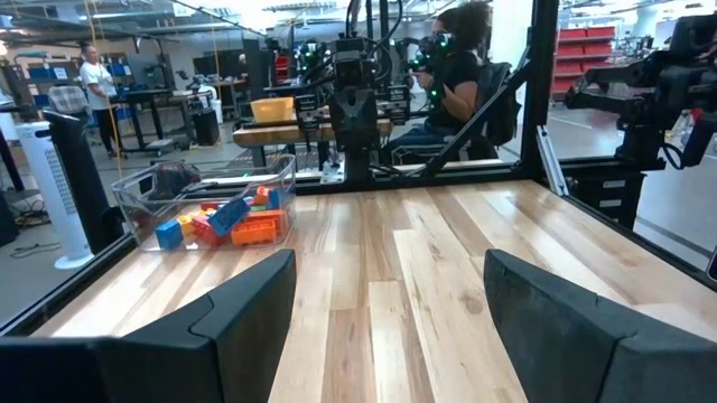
What's the depth to the seated person seen at (459, 77)?
~5.8 feet
What distance separates the standing person seen at (95, 73) from the camera?
~13.4 feet
What's the additional depth of the surface at (82, 49) compared with the surface at (532, 261)?
~11.7 feet
The surface at (448, 49): more than 13 feet from the lens or not? Return a boolean.
false
depth of the surface at (392, 318)
~1.2 feet
distance from the seated person seen at (459, 77) to the standing person seen at (95, 73)?
~14.1 feet
